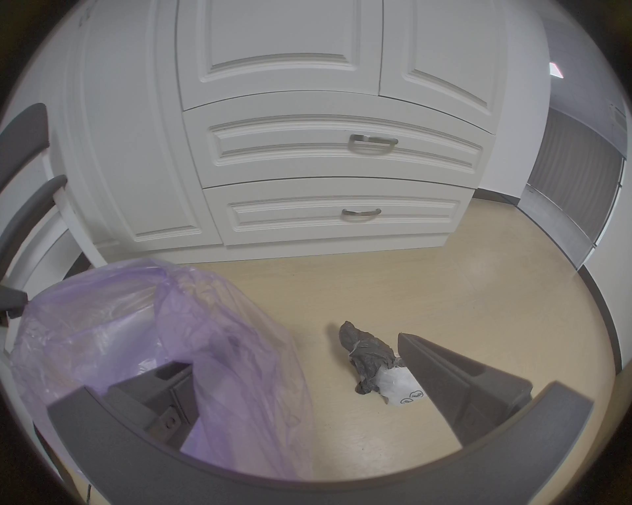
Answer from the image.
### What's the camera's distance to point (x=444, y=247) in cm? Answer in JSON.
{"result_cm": 60.1}

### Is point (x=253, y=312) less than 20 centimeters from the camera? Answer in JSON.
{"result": false}

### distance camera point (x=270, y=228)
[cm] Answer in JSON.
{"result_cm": 45.6}

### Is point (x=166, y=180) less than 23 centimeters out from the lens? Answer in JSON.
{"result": false}

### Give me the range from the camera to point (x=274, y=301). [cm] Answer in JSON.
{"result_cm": 43.9}

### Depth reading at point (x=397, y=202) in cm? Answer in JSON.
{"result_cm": 43.7}

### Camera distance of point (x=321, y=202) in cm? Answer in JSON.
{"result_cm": 42.0}

